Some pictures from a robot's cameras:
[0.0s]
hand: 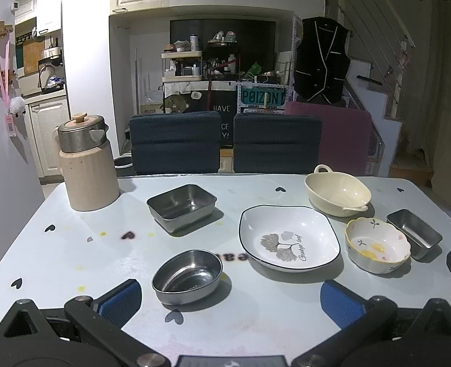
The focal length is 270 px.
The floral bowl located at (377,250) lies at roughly 497 mm from the camera.
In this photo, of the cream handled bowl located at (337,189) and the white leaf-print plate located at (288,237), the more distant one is the cream handled bowl.
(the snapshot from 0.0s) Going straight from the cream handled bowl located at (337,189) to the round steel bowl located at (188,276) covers 481 mm.
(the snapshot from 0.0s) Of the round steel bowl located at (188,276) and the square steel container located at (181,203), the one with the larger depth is the square steel container.
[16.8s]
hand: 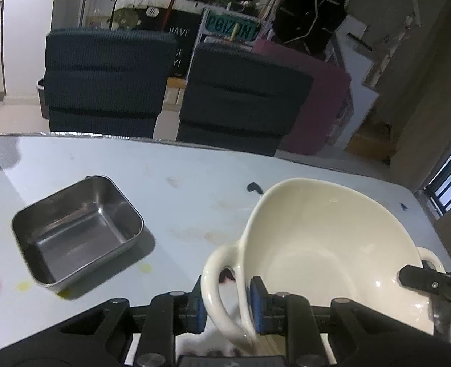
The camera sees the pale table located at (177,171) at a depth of 429 mm.
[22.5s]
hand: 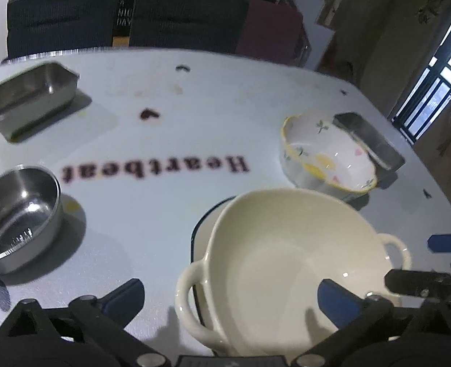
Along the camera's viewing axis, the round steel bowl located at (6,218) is 199 mm out.
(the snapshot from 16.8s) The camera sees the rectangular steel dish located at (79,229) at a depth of 301 mm.
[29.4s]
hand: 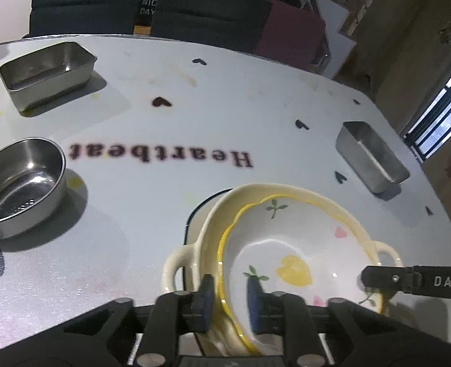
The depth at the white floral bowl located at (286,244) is 218 mm.
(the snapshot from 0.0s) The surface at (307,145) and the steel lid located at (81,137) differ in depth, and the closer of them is the steel lid located at (81,137).
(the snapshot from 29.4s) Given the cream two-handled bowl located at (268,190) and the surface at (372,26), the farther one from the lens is the surface at (372,26).
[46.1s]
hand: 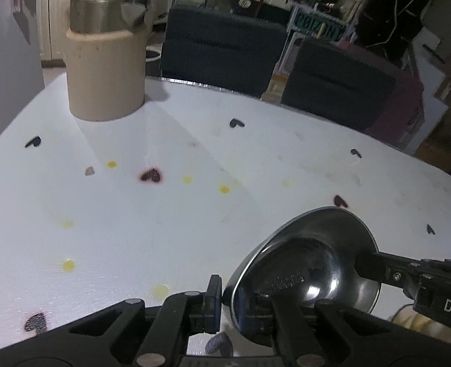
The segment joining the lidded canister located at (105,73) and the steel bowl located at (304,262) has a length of 379 mm.
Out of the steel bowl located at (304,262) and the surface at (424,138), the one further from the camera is the surface at (424,138).
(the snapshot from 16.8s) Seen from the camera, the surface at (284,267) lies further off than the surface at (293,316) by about 108 mm.
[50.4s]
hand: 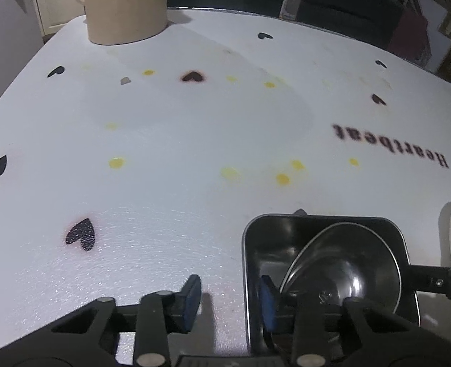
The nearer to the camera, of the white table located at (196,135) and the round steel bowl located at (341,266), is the round steel bowl.
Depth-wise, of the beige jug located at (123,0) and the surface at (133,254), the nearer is the surface at (133,254).
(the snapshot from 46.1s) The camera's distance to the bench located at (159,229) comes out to 318 mm.
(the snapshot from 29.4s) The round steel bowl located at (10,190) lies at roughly 209 mm from the camera.
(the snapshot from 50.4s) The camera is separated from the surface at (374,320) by 74 mm.
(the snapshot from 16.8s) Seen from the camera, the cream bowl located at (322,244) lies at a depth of 210 mm.
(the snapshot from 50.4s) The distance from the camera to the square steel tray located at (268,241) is 192 mm.
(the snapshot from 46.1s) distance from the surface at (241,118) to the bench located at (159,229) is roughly 290 mm
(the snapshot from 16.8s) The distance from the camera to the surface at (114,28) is 1570 mm.
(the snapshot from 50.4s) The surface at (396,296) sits 157 mm from the camera.
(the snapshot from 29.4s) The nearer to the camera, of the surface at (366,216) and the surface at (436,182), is the surface at (366,216).
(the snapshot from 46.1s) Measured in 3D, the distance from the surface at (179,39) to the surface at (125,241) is 757 mm.
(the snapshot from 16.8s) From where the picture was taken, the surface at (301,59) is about 1631 mm away.
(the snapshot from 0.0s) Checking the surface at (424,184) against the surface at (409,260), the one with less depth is the surface at (409,260).
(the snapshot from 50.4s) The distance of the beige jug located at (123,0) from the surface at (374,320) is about 465 mm.
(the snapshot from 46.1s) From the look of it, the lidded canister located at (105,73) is 367 mm from the camera.
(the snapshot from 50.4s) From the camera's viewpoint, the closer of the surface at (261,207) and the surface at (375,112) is the surface at (261,207).
